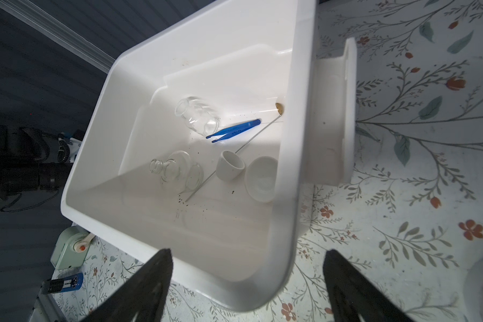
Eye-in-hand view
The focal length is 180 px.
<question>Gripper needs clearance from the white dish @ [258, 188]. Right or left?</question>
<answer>Left</answer>
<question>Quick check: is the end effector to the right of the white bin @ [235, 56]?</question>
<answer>Yep</answer>
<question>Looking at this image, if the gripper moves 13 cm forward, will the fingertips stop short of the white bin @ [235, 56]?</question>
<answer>Yep</answer>
